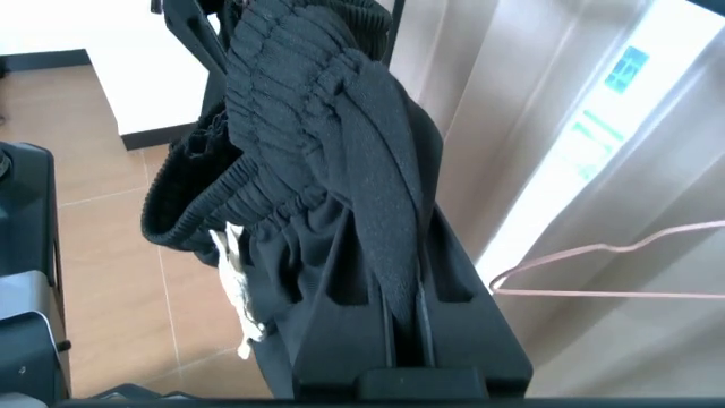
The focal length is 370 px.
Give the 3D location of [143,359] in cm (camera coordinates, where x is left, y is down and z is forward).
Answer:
(65.4, 47.1, 108.5)

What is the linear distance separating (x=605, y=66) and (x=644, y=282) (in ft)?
1.193

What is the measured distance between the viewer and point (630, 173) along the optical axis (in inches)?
23.16

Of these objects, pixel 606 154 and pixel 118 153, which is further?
pixel 118 153

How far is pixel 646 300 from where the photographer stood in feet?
1.959

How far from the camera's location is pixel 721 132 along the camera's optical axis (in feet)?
1.568

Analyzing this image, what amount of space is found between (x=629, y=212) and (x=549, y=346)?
1.266ft

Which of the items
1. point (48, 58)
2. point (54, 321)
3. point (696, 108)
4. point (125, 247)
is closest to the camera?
point (54, 321)

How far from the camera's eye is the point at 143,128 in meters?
1.577

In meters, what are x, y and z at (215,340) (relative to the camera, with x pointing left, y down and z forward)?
(0.462, 0.439, 1.160)

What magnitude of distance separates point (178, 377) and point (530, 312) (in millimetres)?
1002

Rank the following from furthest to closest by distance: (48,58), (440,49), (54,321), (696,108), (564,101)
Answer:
(48,58), (440,49), (564,101), (696,108), (54,321)

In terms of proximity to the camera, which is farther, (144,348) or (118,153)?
(118,153)

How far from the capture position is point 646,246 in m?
0.587

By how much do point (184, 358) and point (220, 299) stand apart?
211mm

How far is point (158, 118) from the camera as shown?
1574 millimetres

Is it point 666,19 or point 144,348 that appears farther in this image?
point 144,348

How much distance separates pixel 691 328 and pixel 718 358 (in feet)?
0.164

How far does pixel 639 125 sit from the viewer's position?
0.559 m

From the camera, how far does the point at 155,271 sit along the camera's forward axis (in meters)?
1.276

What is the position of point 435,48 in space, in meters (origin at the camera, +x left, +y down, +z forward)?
(-0.197, -0.405, 0.945)

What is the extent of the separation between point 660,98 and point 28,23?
2368mm

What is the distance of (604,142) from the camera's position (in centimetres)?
61.3
